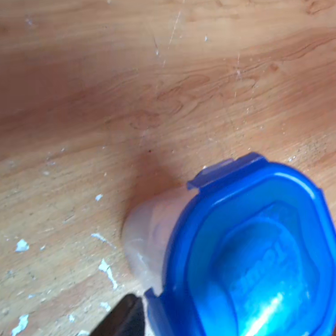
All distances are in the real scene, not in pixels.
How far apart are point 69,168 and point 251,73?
0.589 feet

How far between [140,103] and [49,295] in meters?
0.138

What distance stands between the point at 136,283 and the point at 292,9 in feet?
1.009

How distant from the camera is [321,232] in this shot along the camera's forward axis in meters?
0.130

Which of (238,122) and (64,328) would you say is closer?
(64,328)

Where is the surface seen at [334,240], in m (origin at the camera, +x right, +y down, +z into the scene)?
(0.078, 0.033, 0.131)

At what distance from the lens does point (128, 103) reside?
0.845 ft

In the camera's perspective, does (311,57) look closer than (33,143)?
No

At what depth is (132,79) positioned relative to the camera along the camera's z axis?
260mm

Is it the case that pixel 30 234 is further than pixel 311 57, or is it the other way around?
pixel 311 57

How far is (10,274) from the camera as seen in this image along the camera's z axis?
23.1cm

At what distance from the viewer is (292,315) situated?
0.398 feet

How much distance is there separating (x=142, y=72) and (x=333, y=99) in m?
0.225

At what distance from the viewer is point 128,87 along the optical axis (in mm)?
259

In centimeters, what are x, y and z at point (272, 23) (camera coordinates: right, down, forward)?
(11.3, -15.0, 30.7)

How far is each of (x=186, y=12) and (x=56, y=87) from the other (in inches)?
4.99

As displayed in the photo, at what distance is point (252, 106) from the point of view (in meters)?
0.290

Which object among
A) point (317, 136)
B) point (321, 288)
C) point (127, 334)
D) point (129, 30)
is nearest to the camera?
point (127, 334)

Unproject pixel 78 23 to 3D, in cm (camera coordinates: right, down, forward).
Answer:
(-6.4, -10.4, 25.2)

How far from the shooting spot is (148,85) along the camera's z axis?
0.864 feet

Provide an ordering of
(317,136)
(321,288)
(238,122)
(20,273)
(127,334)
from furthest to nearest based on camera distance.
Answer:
1. (317,136)
2. (238,122)
3. (20,273)
4. (321,288)
5. (127,334)

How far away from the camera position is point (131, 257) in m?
0.240

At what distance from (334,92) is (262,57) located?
0.110m
